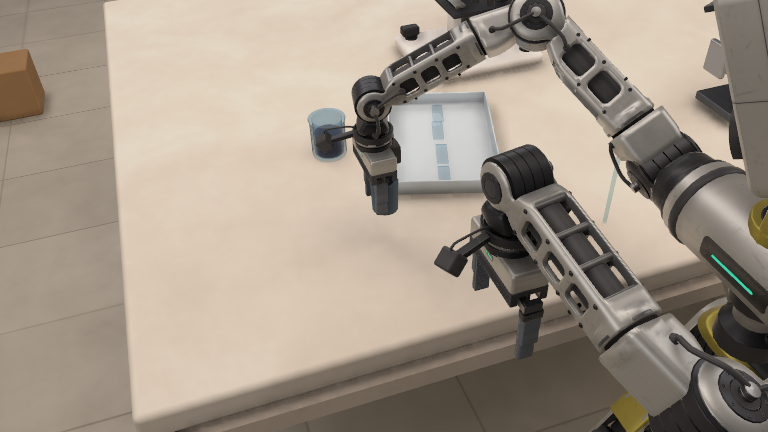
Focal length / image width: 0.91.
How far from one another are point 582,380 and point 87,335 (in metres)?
1.531

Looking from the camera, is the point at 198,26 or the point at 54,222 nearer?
the point at 198,26

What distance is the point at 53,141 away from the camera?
3096mm

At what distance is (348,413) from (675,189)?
1.269m

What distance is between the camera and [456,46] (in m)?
1.083

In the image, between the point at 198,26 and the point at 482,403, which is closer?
the point at 482,403

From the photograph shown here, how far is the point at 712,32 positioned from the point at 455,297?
4.240 ft

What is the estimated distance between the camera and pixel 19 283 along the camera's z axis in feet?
7.907

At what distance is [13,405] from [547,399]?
5.036ft

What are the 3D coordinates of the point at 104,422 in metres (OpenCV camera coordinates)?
(-0.787, 0.581, 1.968)

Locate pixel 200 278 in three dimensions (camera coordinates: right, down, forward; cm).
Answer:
(-33.7, 11.5, 128.6)

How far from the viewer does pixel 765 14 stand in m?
0.710

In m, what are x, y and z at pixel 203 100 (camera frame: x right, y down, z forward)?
(-0.461, -0.295, 1.784)

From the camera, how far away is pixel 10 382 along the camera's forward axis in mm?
2086

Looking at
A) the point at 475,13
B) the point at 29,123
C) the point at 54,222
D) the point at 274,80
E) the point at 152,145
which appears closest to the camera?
the point at 152,145

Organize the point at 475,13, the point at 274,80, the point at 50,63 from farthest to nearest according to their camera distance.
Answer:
the point at 50,63 > the point at 274,80 > the point at 475,13

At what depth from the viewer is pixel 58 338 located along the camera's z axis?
7.259ft

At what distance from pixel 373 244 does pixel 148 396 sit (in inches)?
19.12

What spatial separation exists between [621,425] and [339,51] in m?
1.224

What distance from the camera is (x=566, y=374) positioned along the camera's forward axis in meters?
2.044

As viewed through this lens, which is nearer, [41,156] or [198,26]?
[198,26]

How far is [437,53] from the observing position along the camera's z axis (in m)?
1.090

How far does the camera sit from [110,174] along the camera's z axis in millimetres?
2889
